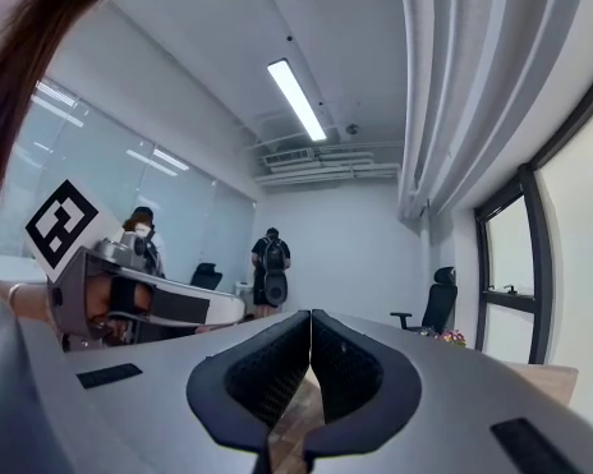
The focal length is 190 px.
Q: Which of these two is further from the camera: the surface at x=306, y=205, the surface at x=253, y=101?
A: That would be the surface at x=306, y=205.
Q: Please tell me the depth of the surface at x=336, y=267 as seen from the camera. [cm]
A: 314 centimetres from the camera.
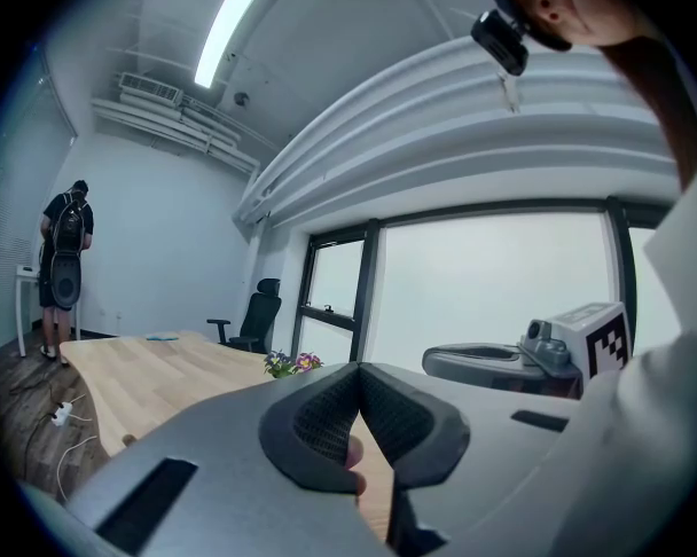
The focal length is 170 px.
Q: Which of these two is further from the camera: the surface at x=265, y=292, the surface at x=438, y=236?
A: That would be the surface at x=265, y=292.
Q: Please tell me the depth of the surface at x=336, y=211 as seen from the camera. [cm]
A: 136 centimetres from the camera.
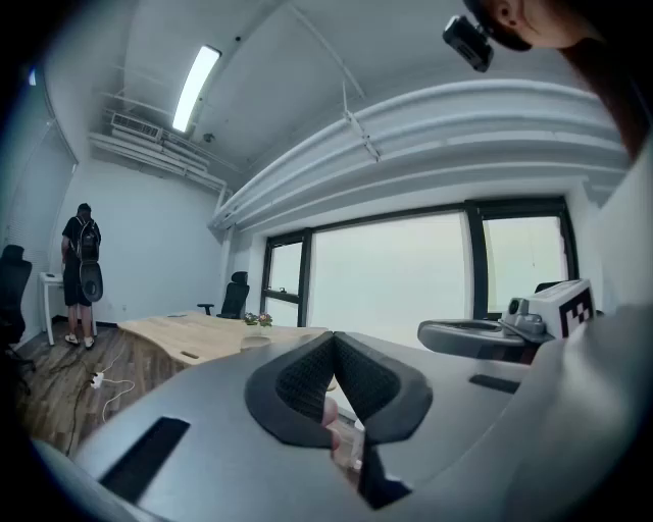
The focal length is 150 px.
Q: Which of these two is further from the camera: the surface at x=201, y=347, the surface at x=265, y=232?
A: That would be the surface at x=265, y=232.
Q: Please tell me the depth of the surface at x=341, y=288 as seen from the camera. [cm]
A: 161 centimetres from the camera.
